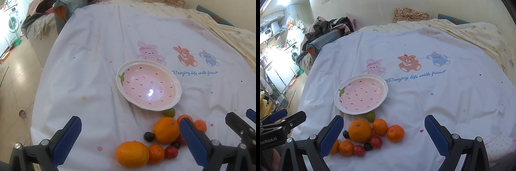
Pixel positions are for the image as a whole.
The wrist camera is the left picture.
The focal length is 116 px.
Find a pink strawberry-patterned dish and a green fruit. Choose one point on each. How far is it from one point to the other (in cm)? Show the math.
Pink strawberry-patterned dish: pixel (174, 82), depth ≈ 35.4 cm
Green fruit: pixel (168, 112), depth ≈ 28.1 cm
Offset across the image ≈ 9.2 cm
Depth offset = 35.4 - 28.1 = 7.3 cm
Total distance = √(offset across the image² + depth offset²) = √(9.2² + 7.3²) = 11.7 cm
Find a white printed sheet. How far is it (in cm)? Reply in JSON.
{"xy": [101, 58], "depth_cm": 37.5}
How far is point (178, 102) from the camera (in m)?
0.318
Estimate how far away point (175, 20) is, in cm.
76.7
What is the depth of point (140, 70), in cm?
38.5
